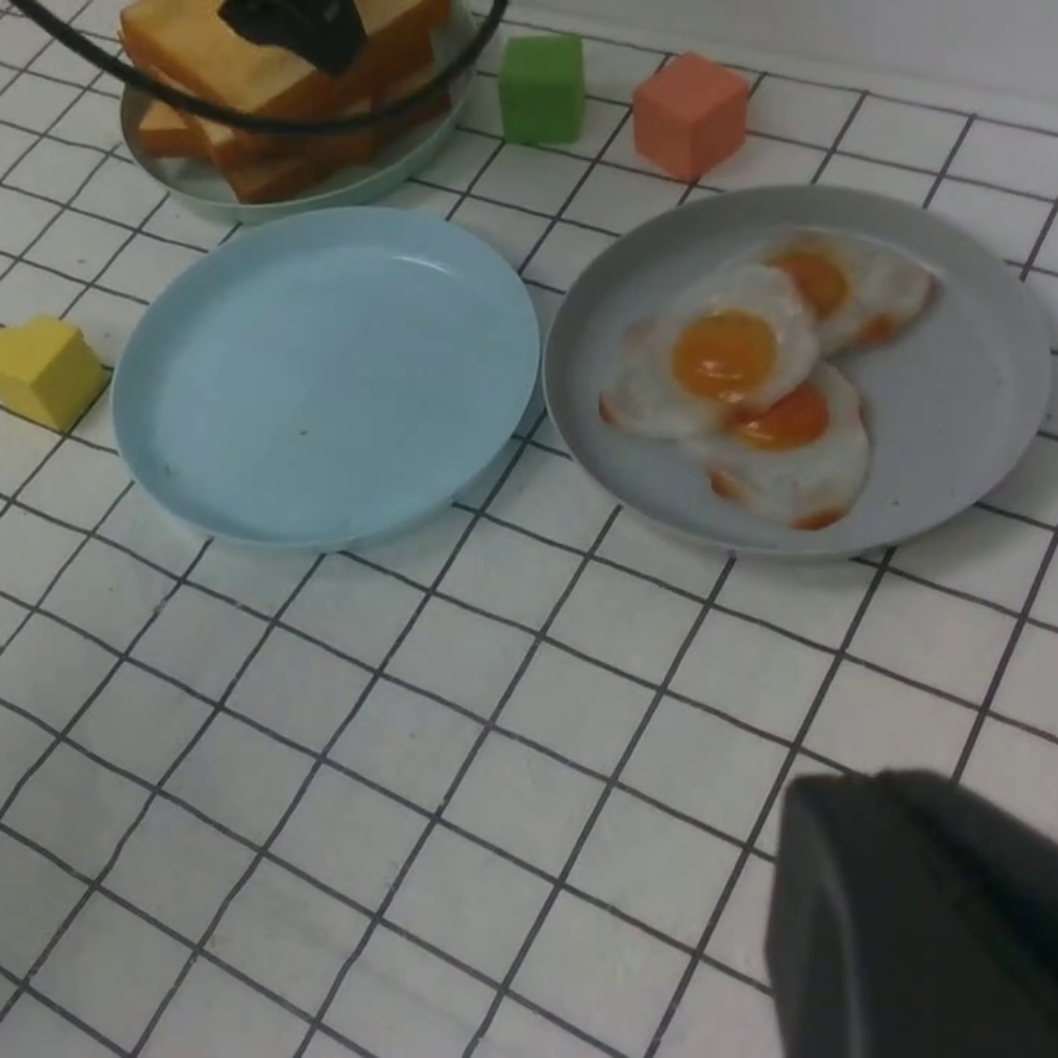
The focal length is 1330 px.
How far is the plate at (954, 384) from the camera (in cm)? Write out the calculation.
Physical size ~ 18.9 cm
Opposite edges: (542, 371), (1049, 371)
Size in the image = 1049 - 542 = 507 px
Depth = focal length * physical size / size in the image = 1330 * 18.9 / 507 = 49.6 cm
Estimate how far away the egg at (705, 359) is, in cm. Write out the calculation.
Physical size ~ 8.8 cm
Opposite edges: (604, 419), (803, 303)
Size in the image = sqrt((803 - 604)**2 + (419 - 303)**2) = 230 px
Depth = focal length * physical size / size in the image = 1330 * 8.8 / 230 = 50.9 cm
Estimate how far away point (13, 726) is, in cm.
52.7
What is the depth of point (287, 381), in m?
0.59
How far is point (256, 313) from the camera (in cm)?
61.8
